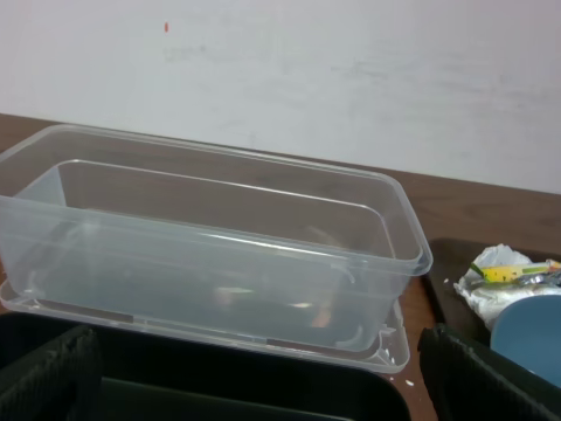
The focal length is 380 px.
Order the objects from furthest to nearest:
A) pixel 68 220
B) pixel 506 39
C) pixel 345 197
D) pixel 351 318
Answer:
pixel 506 39, pixel 345 197, pixel 351 318, pixel 68 220

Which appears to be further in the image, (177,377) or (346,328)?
(346,328)

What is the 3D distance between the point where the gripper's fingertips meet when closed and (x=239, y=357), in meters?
0.16

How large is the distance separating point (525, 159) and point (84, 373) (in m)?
0.69

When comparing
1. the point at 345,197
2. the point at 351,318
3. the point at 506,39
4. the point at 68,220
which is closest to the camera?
the point at 68,220

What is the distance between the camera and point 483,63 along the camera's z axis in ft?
1.78

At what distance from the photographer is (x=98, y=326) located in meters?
0.24

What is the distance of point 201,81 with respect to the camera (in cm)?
57.7

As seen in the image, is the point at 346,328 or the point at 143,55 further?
the point at 143,55

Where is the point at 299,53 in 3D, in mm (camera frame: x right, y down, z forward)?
(27, -226, 548)

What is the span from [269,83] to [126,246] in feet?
1.29

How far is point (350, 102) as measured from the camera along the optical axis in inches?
22.88

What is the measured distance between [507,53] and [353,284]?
0.46m

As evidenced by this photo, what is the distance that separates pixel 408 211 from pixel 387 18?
34.5 cm

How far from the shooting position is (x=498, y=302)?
345 mm

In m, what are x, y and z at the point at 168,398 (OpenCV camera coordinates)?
(-0.075, 0.126, 0.249)

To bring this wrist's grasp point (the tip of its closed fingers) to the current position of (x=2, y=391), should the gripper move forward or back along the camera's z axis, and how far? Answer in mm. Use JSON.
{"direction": "back", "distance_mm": 32}

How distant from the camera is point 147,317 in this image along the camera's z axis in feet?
0.98

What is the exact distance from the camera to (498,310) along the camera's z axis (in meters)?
0.34

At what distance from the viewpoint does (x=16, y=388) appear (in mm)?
65

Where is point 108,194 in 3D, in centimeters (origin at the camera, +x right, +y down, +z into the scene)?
(-17.4, -1.6, 37.3)

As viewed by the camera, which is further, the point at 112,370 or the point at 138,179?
the point at 138,179

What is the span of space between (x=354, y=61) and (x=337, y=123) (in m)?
0.09

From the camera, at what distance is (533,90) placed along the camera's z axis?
55.8cm

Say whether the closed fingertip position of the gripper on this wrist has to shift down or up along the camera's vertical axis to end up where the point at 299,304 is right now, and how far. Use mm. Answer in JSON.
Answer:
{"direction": "down", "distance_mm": 34}

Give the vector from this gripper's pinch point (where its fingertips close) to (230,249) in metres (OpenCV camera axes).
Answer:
(-0.026, -0.008, 0.153)

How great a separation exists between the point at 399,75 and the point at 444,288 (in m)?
0.32
